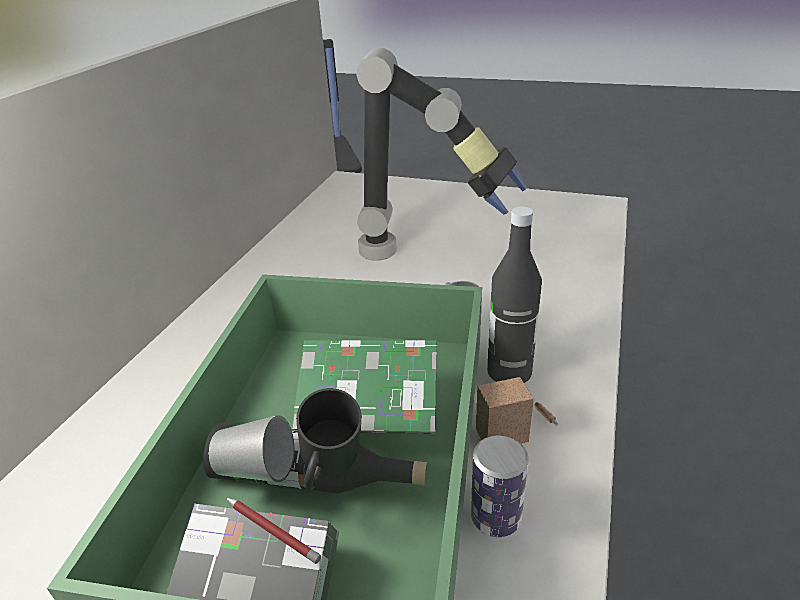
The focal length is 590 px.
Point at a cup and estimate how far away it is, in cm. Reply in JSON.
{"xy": [247, 450], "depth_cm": 71.6}
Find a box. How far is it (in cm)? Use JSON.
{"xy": [504, 410], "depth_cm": 82.6}
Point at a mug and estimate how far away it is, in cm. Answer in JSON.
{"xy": [328, 428], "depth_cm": 79.1}
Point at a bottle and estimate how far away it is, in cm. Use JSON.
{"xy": [514, 305], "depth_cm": 88.9}
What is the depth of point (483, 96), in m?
4.59
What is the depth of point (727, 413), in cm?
175.0
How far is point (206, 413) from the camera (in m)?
0.88
